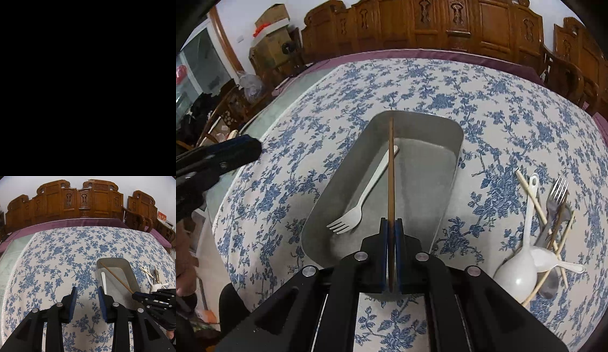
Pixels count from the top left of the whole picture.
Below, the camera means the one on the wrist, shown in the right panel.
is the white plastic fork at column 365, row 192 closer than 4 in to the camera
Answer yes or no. No
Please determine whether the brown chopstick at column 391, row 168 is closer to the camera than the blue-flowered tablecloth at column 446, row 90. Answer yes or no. Yes
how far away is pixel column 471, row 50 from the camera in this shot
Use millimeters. 724 mm
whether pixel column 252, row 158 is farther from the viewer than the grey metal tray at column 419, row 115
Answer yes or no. No
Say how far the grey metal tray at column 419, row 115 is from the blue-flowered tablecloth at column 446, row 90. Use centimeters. 18.7 cm
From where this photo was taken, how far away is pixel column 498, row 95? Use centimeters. 28.8 cm
